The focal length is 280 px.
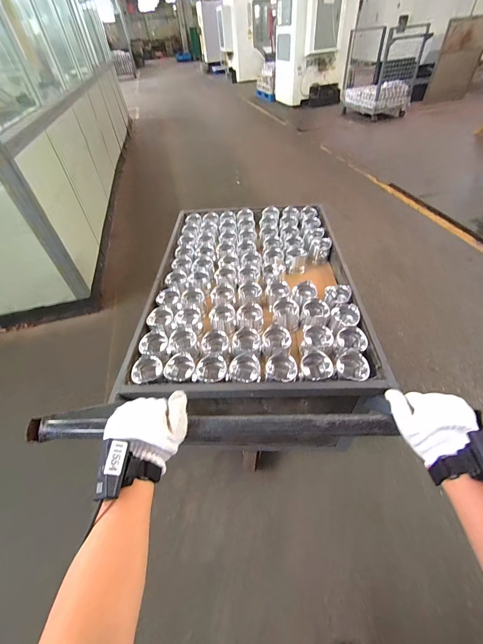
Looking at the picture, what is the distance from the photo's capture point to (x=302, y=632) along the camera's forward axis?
917mm

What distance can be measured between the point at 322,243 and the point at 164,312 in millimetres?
784

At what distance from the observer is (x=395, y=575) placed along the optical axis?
982 mm

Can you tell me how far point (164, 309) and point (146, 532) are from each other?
715mm

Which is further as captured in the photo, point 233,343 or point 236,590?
point 236,590

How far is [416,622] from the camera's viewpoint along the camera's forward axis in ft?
2.919

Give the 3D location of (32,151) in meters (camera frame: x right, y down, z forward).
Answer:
(-1.168, -0.954, 1.575)

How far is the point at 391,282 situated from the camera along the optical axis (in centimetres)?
202.4

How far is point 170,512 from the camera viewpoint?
1135mm

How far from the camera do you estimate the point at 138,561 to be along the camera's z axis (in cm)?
31.2

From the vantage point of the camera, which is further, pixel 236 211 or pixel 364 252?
pixel 364 252

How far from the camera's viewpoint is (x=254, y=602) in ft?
3.240

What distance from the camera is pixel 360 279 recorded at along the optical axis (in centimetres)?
203.9

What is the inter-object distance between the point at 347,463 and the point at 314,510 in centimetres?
23.8

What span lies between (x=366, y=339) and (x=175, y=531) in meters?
1.019

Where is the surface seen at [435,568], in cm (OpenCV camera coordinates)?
(65.9, 83.9, 95.9)

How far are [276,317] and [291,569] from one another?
0.928 metres

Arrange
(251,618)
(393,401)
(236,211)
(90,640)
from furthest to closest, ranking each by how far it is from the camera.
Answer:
(236,211), (251,618), (393,401), (90,640)

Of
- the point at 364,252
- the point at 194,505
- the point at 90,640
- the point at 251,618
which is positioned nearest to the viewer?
the point at 90,640

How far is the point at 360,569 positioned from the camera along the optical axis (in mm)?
1009

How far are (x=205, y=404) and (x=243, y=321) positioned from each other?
293mm

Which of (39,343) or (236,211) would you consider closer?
(236,211)

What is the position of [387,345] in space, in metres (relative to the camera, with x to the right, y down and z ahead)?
(0.861, 0.138, 1.666)
